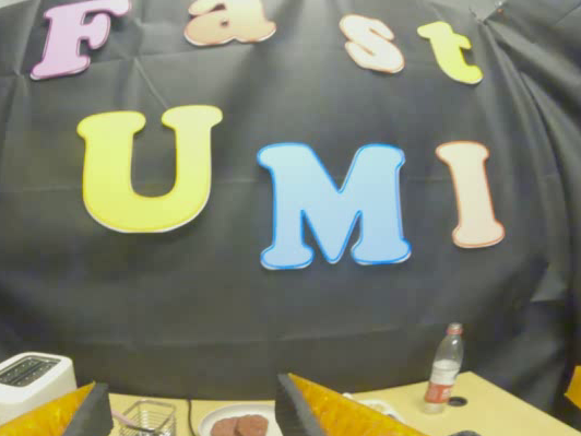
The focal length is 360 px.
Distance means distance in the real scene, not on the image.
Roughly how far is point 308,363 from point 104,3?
129.7 cm

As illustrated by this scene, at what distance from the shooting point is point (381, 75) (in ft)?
2.910

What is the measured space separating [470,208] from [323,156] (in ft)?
1.380

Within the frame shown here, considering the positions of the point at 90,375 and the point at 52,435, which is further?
the point at 90,375

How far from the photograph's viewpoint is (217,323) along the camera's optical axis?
0.723 meters

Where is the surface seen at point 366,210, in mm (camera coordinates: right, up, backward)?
(181, 21, -810)

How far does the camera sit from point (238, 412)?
613 mm

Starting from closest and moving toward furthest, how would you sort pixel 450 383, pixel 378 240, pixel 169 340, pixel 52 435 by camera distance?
1. pixel 52 435
2. pixel 450 383
3. pixel 169 340
4. pixel 378 240

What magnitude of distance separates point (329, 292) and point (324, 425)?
0.683 metres

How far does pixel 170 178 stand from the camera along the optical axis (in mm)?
753

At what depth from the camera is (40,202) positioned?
26.55 inches

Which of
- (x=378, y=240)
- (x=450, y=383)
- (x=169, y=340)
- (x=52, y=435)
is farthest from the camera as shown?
(x=378, y=240)

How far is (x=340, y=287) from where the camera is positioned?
0.776m

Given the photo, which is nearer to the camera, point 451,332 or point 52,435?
point 52,435

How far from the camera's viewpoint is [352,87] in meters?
0.864

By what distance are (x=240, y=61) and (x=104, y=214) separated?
0.565m

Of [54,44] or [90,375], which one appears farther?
[54,44]

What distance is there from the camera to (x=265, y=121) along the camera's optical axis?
0.810m

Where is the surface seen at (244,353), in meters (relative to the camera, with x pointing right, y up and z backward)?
(-0.088, -0.343, -0.726)

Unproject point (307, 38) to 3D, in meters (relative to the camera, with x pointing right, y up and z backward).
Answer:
(0.087, 0.565, -0.875)

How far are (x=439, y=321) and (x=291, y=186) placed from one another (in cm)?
53.3

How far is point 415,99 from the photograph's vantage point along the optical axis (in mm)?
886

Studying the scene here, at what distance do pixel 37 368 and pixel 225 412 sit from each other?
0.385 m
